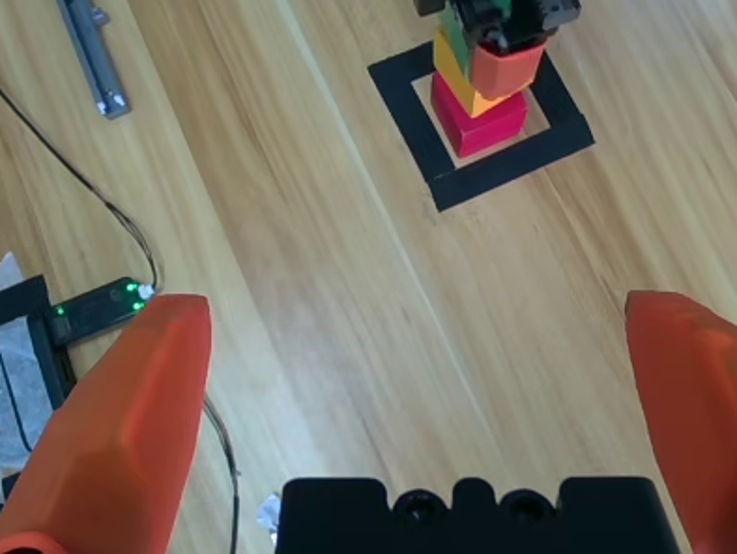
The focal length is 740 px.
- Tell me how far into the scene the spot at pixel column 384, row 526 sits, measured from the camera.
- 7.6 cm.
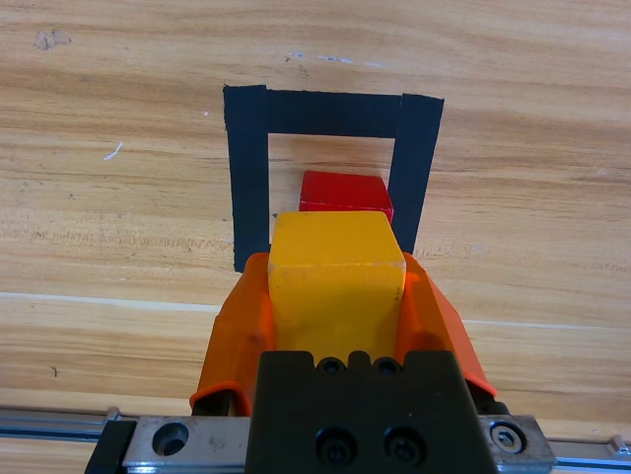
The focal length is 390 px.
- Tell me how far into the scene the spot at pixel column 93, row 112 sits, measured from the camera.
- 18.6 cm.
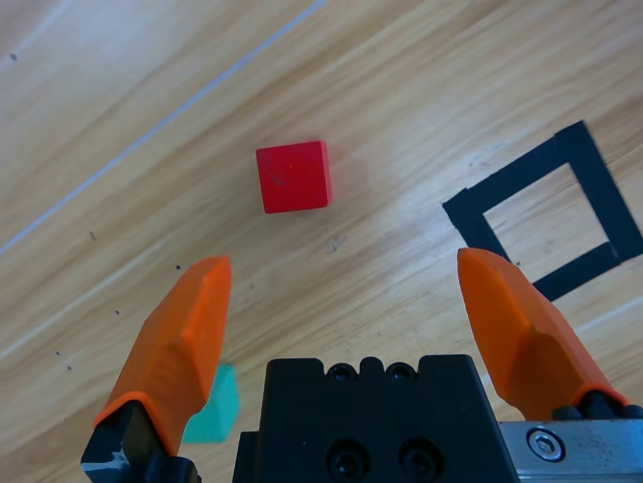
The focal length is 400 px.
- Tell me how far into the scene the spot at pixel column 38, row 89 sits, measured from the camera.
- 28.0 cm.
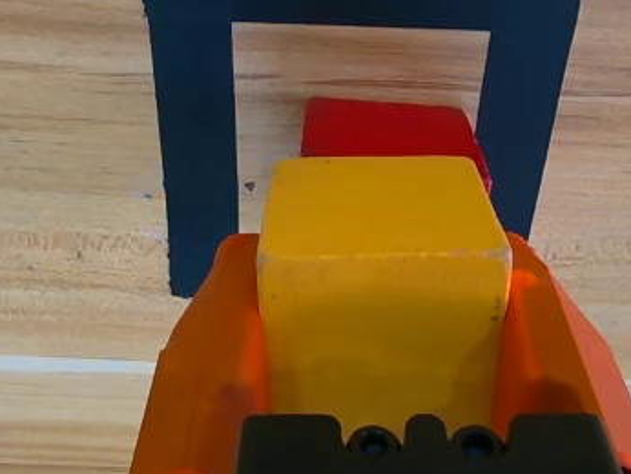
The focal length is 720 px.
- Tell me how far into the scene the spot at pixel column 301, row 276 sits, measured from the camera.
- 11.6 cm.
